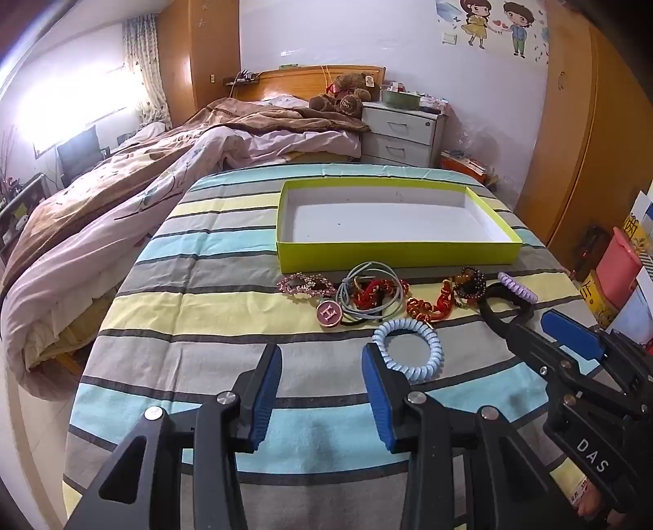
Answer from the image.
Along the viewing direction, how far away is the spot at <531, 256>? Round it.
26 centimetres

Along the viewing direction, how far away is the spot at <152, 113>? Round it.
166 centimetres

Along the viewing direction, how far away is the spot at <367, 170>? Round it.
42 centimetres

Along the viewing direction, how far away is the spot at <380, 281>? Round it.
21 centimetres

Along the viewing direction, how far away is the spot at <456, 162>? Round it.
119 centimetres

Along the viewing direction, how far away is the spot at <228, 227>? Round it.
29 centimetres

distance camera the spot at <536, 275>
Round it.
24 centimetres

